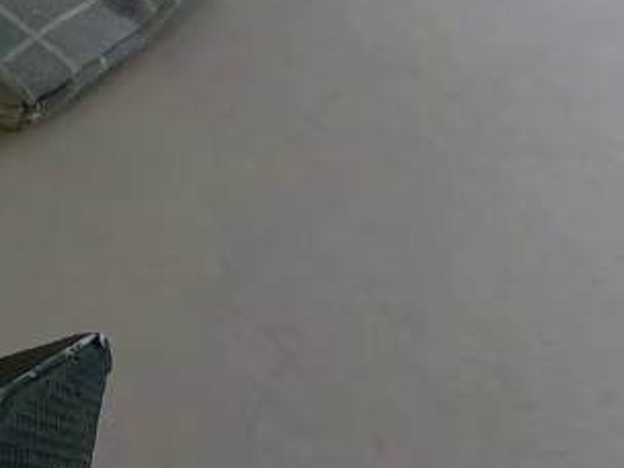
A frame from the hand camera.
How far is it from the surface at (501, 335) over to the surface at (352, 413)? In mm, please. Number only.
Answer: 47
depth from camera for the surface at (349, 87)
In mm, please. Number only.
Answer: 262
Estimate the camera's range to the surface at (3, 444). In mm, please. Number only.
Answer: 71
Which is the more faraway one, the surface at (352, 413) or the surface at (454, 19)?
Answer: surface at (454, 19)
